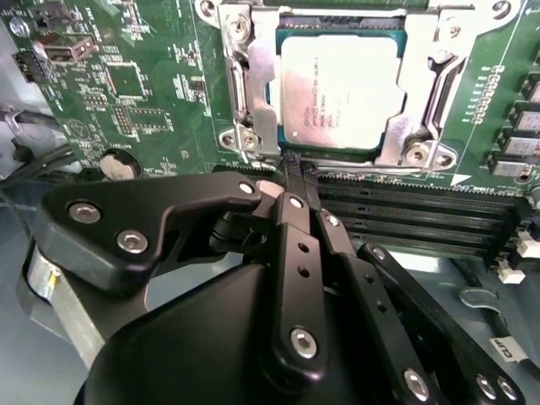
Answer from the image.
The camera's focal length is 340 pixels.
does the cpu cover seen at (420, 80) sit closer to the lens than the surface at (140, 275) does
nope
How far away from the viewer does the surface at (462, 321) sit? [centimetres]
15.7 cm
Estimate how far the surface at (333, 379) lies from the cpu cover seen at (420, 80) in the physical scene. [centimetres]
9.8 cm
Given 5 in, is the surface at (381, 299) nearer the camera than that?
yep
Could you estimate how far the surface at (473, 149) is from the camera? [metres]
0.132 m
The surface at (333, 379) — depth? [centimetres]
6.6 cm
